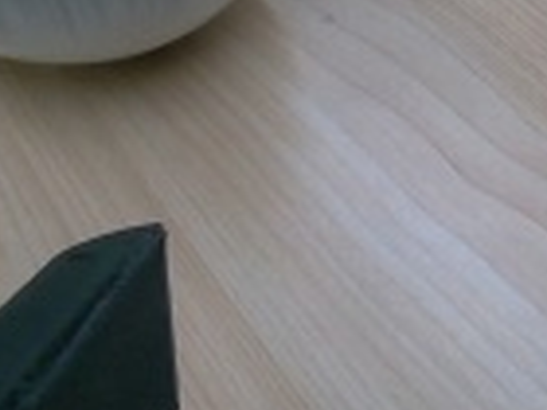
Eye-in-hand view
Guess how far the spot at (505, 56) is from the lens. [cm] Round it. 24
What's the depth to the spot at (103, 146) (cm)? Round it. 23
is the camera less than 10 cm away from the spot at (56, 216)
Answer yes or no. No.
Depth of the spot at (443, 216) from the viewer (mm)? 213
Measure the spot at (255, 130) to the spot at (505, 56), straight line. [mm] 78
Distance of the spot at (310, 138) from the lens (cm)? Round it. 23
